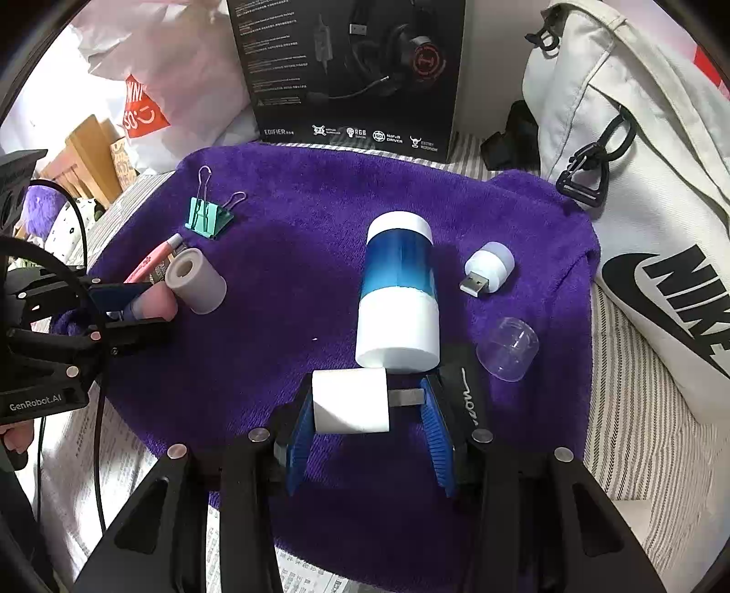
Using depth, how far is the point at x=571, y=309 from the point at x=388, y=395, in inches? 4.0 inches
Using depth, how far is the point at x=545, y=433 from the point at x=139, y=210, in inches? 12.7 inches
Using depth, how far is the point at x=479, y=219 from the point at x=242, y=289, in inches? 6.0 inches
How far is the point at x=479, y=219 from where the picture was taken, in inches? 6.3 inches
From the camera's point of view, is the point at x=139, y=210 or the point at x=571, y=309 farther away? The point at x=139, y=210
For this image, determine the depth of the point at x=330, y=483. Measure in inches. 4.2 inches
